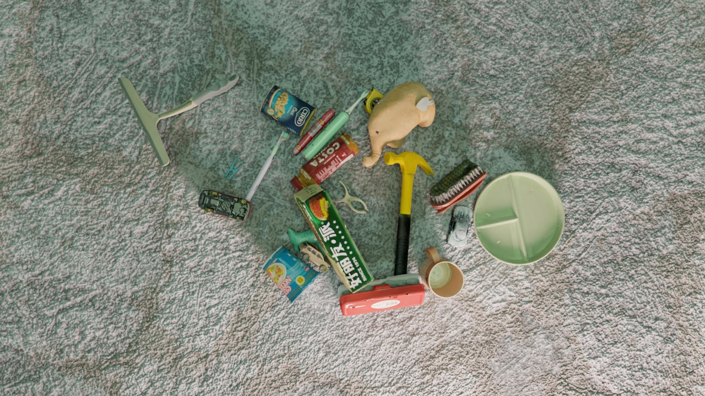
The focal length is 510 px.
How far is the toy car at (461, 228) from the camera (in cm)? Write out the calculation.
Edges: (464, 205), (454, 247)
True size ~ 10.4 cm
Apparent size = sqrt((464 - 454)**2 + (247 - 205)**2) = 43 px
Distance from the camera = focal length * true size / apparent size = 510 * 10.4 / 43 = 123.3 cm
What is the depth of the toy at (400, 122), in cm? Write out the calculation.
Edges: (362, 162), (435, 110)
True size ~ 20.8 cm
Apparent size = sqrt((435 - 362)**2 + (162 - 110)**2) = 90 px
Distance from the camera = focal length * true size / apparent size = 510 * 20.8 / 90 = 117.9 cm
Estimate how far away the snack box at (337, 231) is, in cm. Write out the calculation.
Edges: (306, 187), (362, 288)
True size ~ 26.0 cm
Apparent size = sqrt((362 - 306)**2 + (288 - 187)**2) = 115 px
Distance from the camera = focal length * true size / apparent size = 510 * 26.0 / 115 = 115.3 cm
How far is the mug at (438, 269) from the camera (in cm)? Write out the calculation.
Edges: (423, 261), (460, 291)
True size ~ 11.0 cm
Apparent size = sqrt((460 - 423)**2 + (291 - 261)**2) = 48 px
Distance from the camera = focal length * true size / apparent size = 510 * 11.0 / 48 = 116.9 cm
